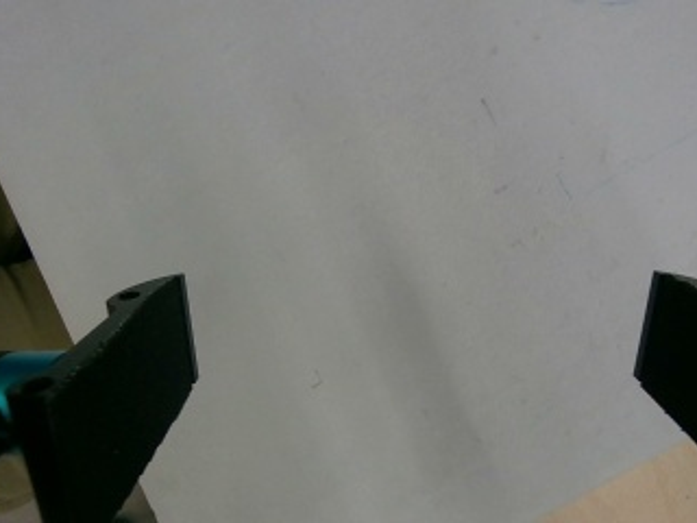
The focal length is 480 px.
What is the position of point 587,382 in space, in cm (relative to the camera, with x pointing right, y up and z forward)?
(11.3, -5.7, 21.9)

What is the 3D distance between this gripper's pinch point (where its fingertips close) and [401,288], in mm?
119

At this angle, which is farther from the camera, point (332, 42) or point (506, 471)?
point (332, 42)

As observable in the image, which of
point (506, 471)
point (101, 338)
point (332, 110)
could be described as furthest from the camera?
point (332, 110)

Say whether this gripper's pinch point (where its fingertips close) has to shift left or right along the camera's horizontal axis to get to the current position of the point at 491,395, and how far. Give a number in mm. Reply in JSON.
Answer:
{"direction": "right", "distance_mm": 55}

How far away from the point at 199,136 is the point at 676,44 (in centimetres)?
24.4

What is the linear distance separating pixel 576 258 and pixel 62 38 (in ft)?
0.949

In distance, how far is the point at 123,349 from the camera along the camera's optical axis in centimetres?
7.6

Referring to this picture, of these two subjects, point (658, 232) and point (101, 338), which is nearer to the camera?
point (101, 338)

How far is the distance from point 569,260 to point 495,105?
0.084 meters

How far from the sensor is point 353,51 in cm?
24.1

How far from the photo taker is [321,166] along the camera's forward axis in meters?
0.238

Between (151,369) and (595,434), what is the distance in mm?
210

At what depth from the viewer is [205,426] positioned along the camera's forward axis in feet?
0.763

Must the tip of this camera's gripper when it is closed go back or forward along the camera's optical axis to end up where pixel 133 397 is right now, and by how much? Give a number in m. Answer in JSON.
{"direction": "back", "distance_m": 0.033}

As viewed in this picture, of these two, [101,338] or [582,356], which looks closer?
[101,338]

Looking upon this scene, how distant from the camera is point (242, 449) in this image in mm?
230

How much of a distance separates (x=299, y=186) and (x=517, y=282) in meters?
0.117

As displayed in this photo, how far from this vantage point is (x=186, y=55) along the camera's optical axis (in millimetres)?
249

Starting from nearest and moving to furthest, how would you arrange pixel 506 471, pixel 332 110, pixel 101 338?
pixel 101 338, pixel 506 471, pixel 332 110

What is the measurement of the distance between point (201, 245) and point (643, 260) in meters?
0.216

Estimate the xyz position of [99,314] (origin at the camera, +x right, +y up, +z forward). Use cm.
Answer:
(-12.5, -2.7, 24.1)

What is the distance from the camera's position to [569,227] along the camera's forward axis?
225 mm

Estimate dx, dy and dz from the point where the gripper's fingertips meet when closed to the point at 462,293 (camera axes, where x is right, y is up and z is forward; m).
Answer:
(0.043, -0.009, 0.115)

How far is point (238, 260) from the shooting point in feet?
0.780

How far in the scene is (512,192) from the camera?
229mm

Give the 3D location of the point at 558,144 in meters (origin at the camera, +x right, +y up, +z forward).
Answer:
(0.104, 0.057, 0.229)
